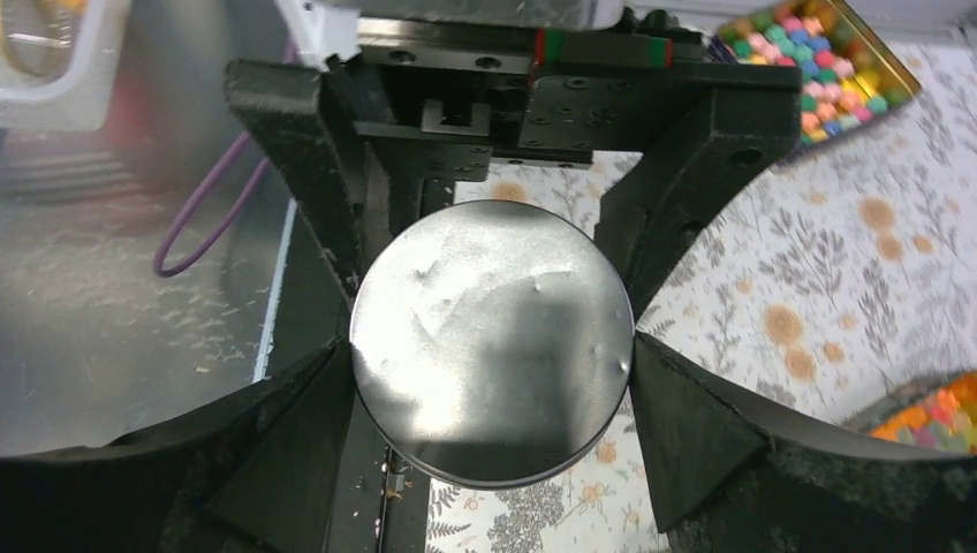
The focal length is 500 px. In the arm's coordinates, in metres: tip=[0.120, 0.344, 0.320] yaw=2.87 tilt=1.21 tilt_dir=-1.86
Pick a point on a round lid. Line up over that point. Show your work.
Round lid: at (493, 323)
Going straight down, the gripper lands at: (490, 343)
Offset right in the picture ≈ 0.001 m
Offset up in the picture ≈ 0.003 m
Picture right, in the arm's axes = (cos(yaw), sin(yaw)) = (cos(2.87), sin(2.87)) = (-0.963, 0.268)
Picture up, in the arm's axes = (-sin(yaw), cos(yaw)) = (-0.268, -0.963)
Move = offset right * picture right + offset up * picture up = 0.001 * (-0.963, 0.268) + 0.003 * (-0.268, -0.963) = (-0.002, -0.003) m
Goal = tip + move = (0.120, 0.344) + (-0.002, -0.003) = (0.118, 0.341) m
Distance to move = sqrt((-0.002)^2 + (-0.003)^2) = 0.004 m
Lined up before the move (within 0.02 m)? 0.004 < 0.02, so yes
